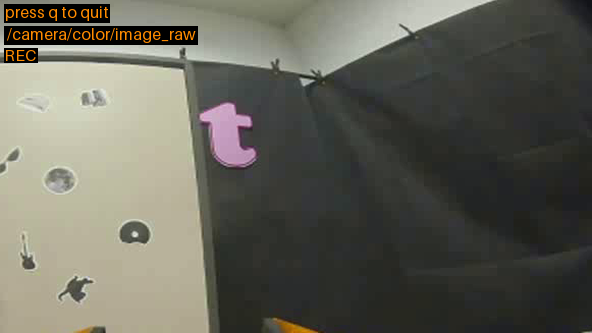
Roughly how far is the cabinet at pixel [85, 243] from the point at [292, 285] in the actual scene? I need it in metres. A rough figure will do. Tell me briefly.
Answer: Estimated: 0.86 m.
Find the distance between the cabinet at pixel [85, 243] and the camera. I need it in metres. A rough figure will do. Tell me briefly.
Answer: Close to 0.34 m.
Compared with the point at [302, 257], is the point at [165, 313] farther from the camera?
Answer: nope
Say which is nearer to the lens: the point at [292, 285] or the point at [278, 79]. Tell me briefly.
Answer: That would be the point at [292, 285].
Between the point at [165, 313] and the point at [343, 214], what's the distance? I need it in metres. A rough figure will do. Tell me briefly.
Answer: Somewhere around 0.98 m.
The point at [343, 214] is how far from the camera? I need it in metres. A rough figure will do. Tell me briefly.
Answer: Depth: 1.30 m.
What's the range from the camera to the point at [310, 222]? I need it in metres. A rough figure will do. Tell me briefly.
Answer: Somewhere near 1.21 m.
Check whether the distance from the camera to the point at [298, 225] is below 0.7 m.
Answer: nope
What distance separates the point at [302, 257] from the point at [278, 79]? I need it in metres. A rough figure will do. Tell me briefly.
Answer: Close to 0.83 m.
